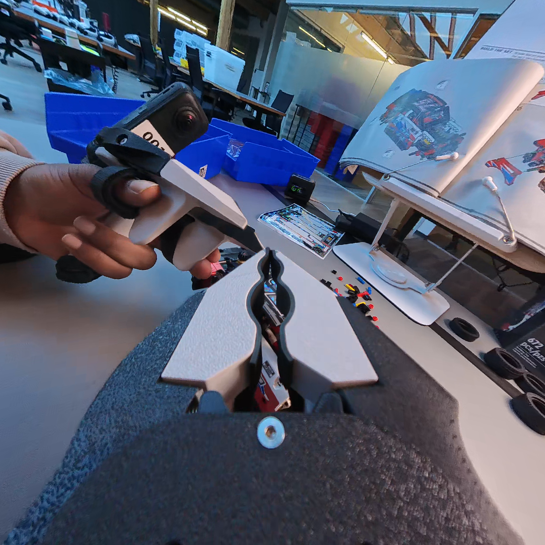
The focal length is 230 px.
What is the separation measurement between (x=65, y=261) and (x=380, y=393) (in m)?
0.229

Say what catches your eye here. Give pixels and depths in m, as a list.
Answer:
- open instruction book (442, 118): 0.357 m
- white book stand (392, 280): 0.450 m

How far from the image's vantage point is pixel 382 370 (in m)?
0.067

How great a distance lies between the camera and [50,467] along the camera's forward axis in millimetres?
135

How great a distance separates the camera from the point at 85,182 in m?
0.156

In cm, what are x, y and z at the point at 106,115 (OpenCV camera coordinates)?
(-32.4, -30.7, 44.6)

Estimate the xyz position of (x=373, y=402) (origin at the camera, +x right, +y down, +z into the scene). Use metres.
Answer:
(0.026, 0.033, 0.059)

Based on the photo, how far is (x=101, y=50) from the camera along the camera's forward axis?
181.5 centimetres

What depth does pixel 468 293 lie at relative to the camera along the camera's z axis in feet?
7.895

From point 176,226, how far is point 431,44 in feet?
15.836

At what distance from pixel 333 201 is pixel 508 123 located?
10.727 feet

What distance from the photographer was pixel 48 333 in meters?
0.190

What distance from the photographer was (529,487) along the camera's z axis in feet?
0.727

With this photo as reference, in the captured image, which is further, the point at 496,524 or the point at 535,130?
the point at 535,130

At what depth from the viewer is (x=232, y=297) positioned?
3.69 inches

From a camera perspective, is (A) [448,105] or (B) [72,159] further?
(B) [72,159]

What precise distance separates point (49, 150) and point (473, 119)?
27.79 inches

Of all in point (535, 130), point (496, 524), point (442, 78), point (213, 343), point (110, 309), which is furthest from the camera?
point (442, 78)
